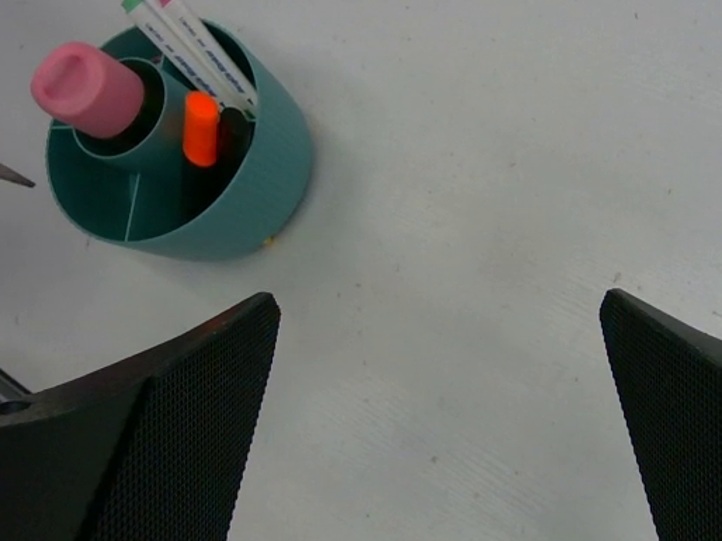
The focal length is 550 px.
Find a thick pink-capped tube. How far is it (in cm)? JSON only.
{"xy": [83, 87], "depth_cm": 27.2}
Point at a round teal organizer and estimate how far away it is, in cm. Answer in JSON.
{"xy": [249, 191], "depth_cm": 32.4}
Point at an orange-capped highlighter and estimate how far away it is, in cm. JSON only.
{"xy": [198, 127], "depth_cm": 29.5}
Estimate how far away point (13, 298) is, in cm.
43.6
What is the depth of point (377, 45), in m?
0.423
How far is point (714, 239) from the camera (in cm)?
34.0
